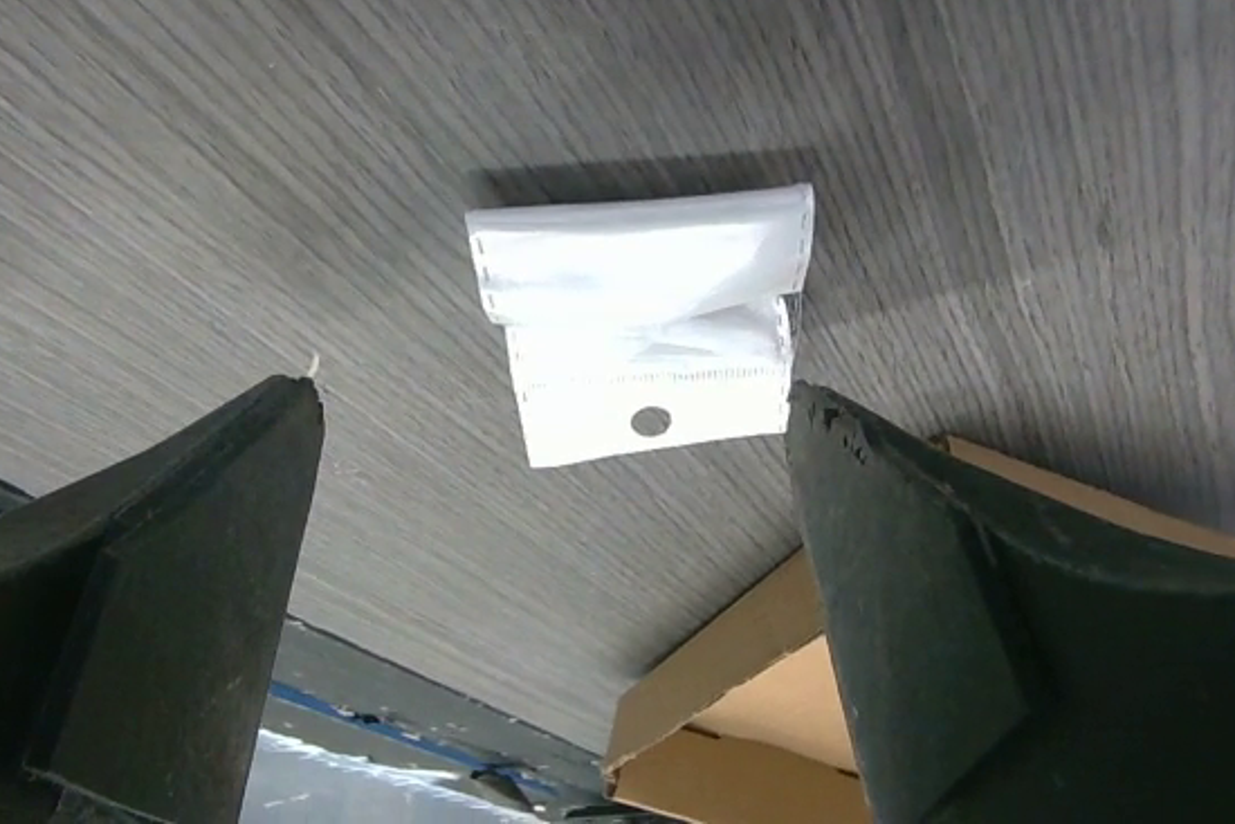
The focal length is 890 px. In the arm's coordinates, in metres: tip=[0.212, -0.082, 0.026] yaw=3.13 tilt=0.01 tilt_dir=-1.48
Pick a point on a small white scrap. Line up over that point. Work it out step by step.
Small white scrap: at (641, 313)
Spot straight below the gripper: (550, 364)
Offset right in the image ≈ 0.015 m
Offset up in the image ≈ 0.013 m
Image right, in the arm's axes = (cos(yaw), sin(yaw)) = (cos(3.13), sin(3.13)) = (-1.000, 0.012)
Image up, in the arm's axes = (-sin(yaw), cos(yaw)) = (-0.012, -1.000)
Move = offset right × image right + offset up × image up = 0.015 × (-1.000, 0.012) + 0.013 × (-0.012, -1.000) = (-0.015, -0.013) m
New position = tip + move = (0.212, -0.082) + (-0.015, -0.013) = (0.197, -0.095) m
Length of the move = √((-0.015)² + (-0.013)²) = 0.01985 m
Lined up to begin with (within 0.02 m)? 0.01985 < 0.02, so yes
